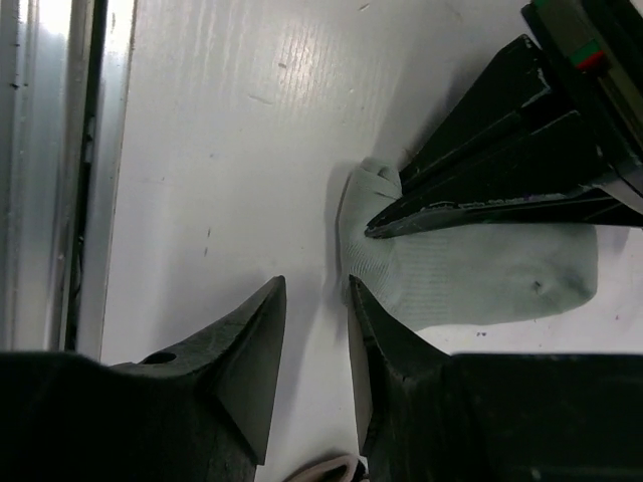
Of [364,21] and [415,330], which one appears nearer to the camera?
[364,21]

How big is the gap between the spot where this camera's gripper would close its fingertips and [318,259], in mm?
23

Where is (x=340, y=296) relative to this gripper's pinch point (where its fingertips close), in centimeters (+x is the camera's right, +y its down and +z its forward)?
(1.0, 0.7, 2.8)

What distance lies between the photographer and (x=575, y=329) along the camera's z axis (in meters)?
0.23

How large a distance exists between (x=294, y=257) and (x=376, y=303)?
0.06 meters

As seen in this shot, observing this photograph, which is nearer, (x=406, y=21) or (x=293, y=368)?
(x=406, y=21)

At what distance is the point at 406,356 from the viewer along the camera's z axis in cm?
7.7

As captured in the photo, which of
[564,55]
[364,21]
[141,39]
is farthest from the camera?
[364,21]

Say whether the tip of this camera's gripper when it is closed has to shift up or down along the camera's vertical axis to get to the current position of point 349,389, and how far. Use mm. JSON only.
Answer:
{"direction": "down", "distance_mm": 55}

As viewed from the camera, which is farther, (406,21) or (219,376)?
(406,21)

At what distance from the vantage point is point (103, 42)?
0.13 metres

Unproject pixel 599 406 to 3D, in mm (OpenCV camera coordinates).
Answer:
(22, 13, 31)

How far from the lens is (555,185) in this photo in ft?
0.36

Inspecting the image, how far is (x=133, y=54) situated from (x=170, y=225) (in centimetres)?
5.9

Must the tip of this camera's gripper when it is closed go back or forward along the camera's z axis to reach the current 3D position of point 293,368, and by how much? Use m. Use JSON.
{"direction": "forward", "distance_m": 0.030}

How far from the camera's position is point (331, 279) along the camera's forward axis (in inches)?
6.85

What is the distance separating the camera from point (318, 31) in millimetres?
146

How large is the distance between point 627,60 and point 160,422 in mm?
129

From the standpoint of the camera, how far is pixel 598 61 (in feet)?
0.34

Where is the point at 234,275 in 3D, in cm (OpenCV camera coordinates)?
(-3.8, 1.5, 16.0)

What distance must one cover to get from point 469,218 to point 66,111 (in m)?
0.15

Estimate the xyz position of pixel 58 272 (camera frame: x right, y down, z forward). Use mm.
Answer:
(-96, 12, 138)

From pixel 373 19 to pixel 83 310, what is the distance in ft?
0.51

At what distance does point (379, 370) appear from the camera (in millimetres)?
71

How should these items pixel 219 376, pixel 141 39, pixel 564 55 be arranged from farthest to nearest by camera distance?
pixel 141 39 → pixel 564 55 → pixel 219 376

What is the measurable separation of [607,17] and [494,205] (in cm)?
5.6

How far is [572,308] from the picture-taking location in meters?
0.21
